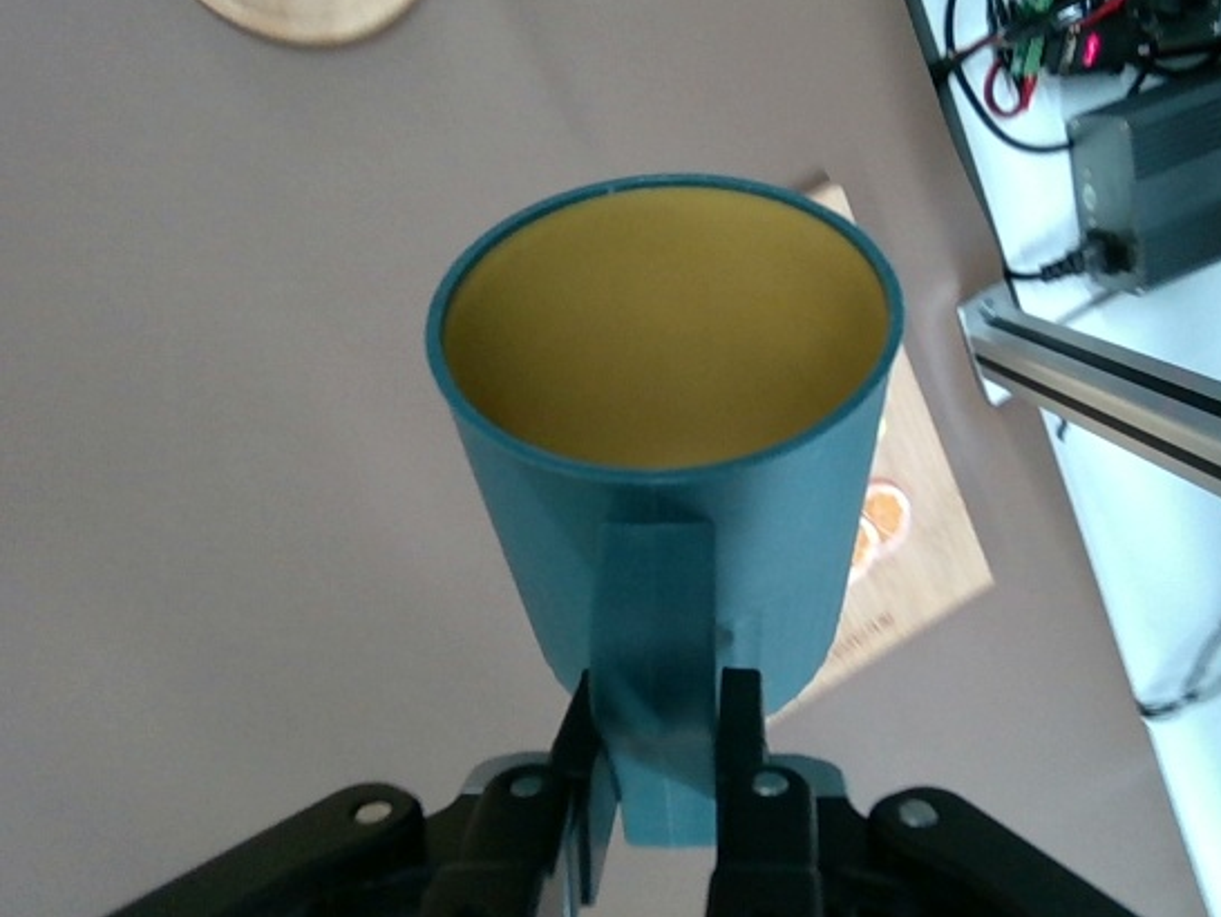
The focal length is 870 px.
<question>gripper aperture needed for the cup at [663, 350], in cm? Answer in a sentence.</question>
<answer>The real-world width of the cup at [663, 350] is close to 6.9cm.</answer>
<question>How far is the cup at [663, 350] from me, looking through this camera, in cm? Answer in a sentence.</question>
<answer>The z-distance from the camera to the cup at [663, 350] is 20.2cm.</answer>
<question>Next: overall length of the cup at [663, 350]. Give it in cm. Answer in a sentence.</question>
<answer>At full length, the cup at [663, 350] measures close to 11.3cm.</answer>
